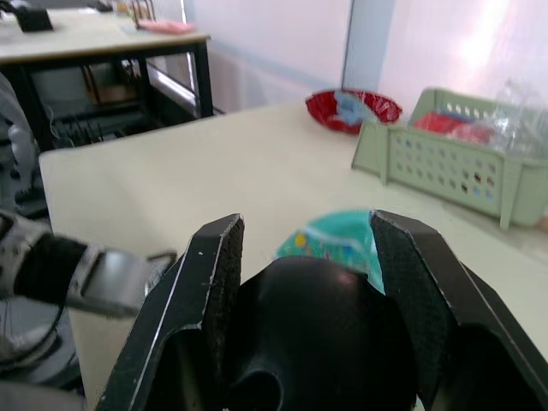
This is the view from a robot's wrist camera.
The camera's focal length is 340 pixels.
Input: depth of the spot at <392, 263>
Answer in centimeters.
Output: Roughly 8 cm.
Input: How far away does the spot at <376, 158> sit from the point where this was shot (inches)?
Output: 24 in or so.
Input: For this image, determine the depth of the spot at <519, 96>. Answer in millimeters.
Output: It's about 516 mm away.
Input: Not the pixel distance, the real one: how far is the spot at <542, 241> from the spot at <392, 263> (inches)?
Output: Looks like 21 in.
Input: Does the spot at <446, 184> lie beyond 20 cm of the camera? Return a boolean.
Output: true
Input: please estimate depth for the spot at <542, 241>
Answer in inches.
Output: 19 in, roughly.
